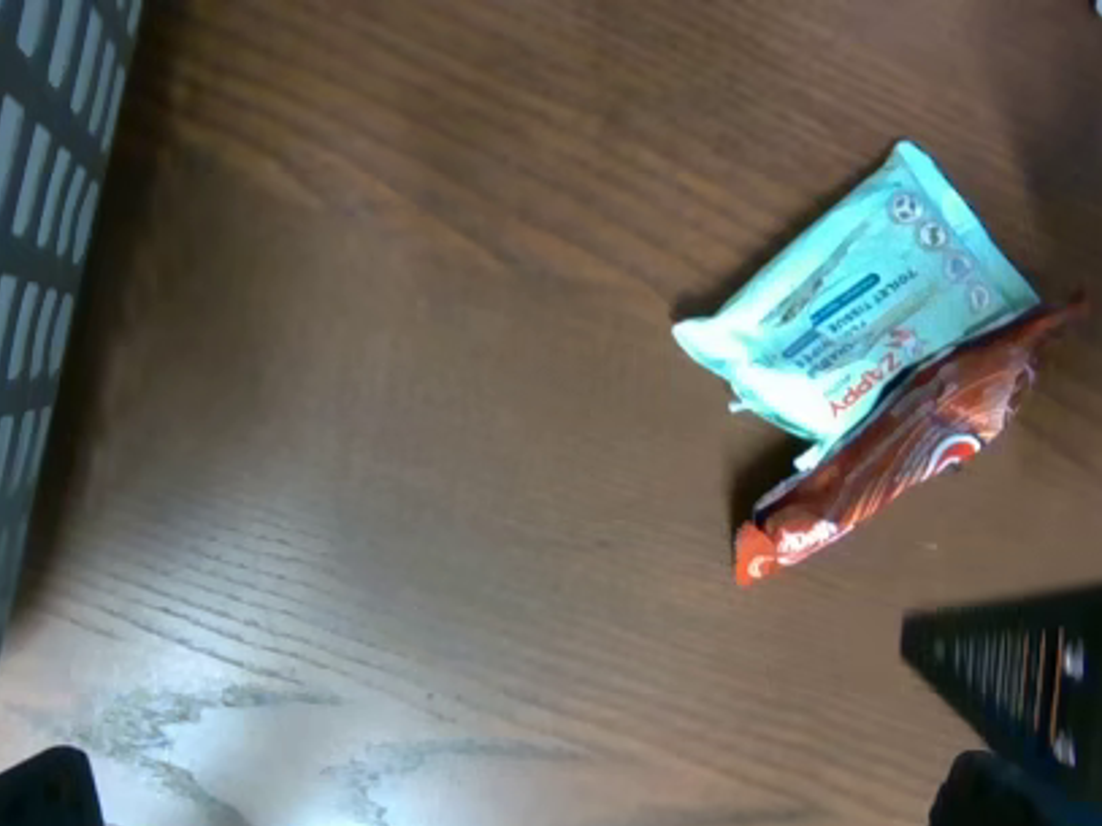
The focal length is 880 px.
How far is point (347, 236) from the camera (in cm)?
33.3
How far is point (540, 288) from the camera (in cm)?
34.7
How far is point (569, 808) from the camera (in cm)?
37.6
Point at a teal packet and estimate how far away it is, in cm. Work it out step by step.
Pixel: (892, 283)
Opposite edges: (796, 240), (904, 372)
Size in pixels = sqrt((904 - 796)^2 + (372 - 240)^2) = 171 px
Real size: about 6.6 cm
Depth = focal length * real size / size in pixels = 880 * 6.6 / 171 = 34.0 cm
